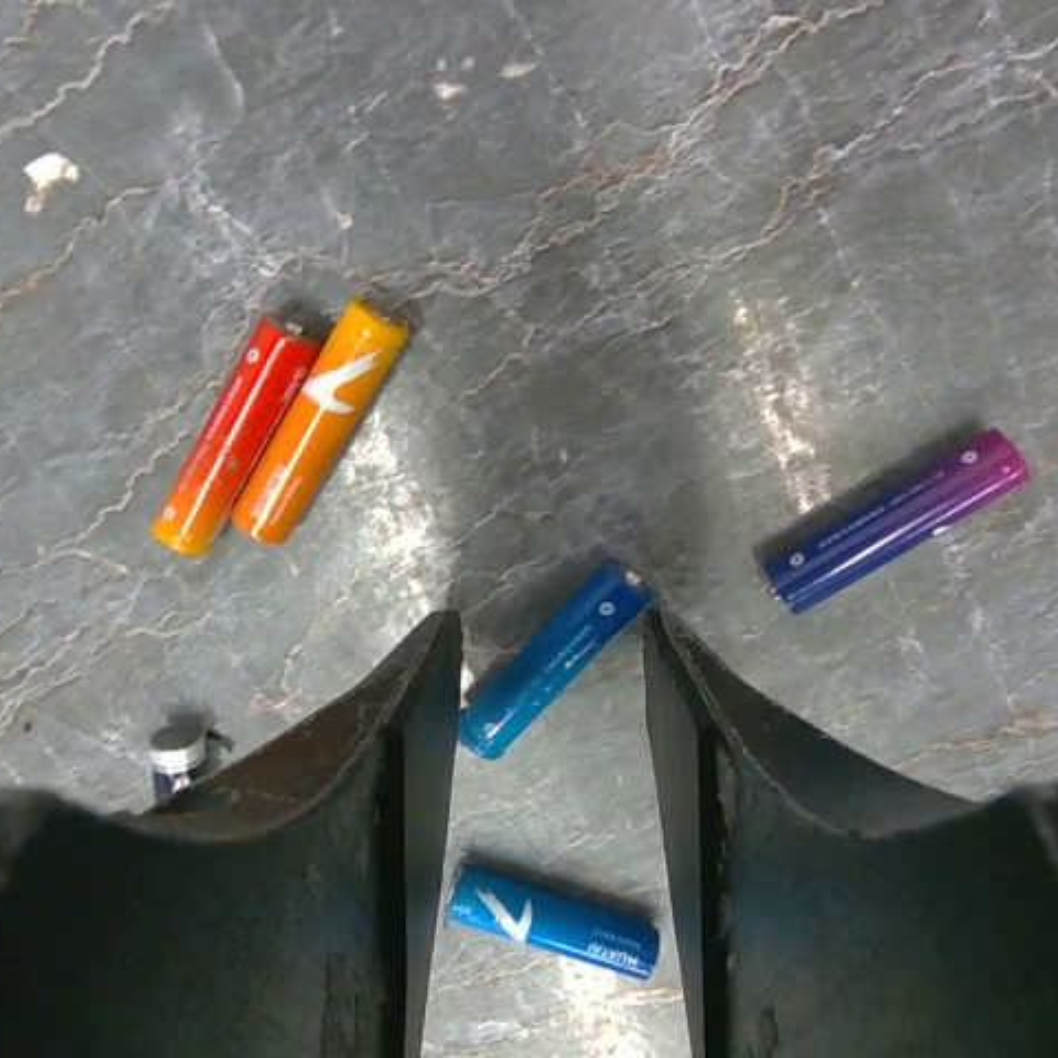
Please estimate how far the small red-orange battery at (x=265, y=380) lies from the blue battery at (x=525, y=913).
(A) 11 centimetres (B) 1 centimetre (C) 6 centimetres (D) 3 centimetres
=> (A) 11 centimetres
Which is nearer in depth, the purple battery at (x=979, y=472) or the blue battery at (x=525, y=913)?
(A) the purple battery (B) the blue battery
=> (A) the purple battery
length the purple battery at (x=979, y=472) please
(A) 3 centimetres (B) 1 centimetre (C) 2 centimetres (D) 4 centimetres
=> (D) 4 centimetres
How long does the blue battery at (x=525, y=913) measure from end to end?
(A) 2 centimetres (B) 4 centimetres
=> (B) 4 centimetres
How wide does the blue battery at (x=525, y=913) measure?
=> 1 centimetre
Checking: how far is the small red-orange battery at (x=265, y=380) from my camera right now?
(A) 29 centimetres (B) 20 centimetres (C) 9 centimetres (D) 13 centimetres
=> (D) 13 centimetres
